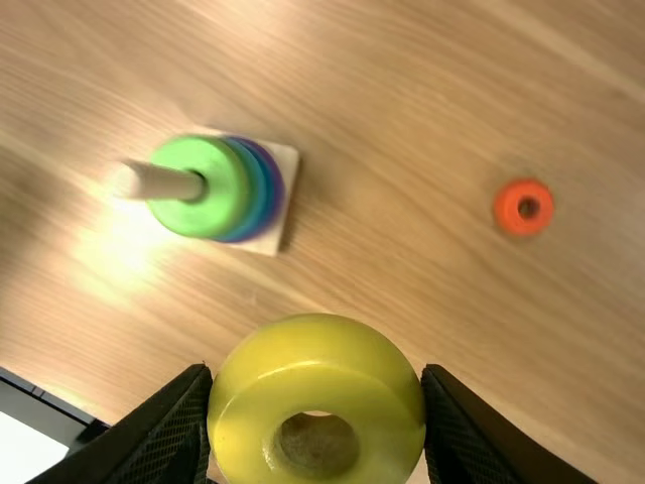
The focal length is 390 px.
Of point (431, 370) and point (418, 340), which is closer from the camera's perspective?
point (431, 370)

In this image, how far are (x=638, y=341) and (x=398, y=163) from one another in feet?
0.835

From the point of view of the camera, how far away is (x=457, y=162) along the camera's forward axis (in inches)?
12.24

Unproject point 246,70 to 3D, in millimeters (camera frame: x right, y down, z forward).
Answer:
(-54, -136, 304)

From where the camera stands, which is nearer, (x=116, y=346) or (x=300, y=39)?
(x=300, y=39)

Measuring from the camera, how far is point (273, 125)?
1.016ft

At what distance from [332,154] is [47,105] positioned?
0.231m

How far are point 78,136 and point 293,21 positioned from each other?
195 millimetres

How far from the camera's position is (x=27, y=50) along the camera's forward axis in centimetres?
30.5

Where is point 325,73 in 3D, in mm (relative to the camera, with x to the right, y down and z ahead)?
(7, -133, 304)

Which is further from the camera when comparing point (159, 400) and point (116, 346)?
point (116, 346)

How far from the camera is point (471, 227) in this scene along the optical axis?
0.317m

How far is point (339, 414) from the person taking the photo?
7.9cm

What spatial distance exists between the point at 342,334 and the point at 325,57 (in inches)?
10.80

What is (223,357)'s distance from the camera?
33.4 cm

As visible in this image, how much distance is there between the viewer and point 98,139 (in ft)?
1.026

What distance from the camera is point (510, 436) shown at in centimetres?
6.0
